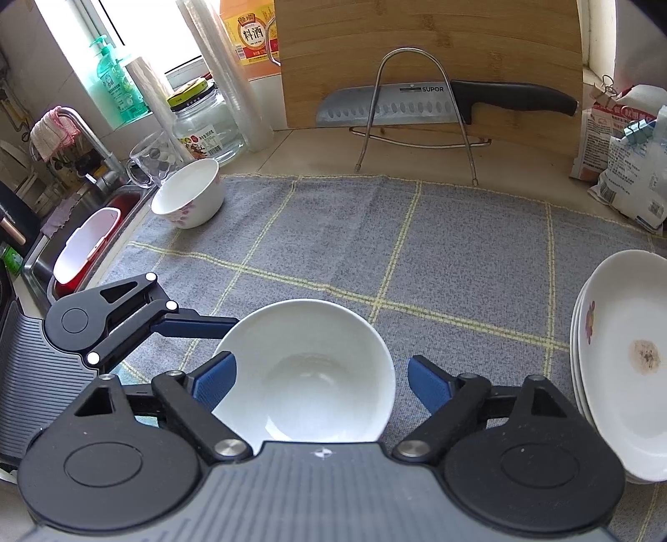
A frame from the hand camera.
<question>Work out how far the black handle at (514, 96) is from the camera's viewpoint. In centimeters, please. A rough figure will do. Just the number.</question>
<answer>21</answer>
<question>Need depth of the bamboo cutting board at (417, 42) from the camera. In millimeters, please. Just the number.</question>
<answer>234</answer>
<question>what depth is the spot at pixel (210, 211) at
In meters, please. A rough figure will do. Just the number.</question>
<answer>0.37</answer>
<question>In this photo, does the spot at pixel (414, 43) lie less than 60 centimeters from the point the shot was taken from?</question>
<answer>Yes</answer>
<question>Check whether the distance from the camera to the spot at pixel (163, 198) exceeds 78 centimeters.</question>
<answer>No</answer>
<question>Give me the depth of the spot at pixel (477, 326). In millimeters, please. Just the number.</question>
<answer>217</answer>
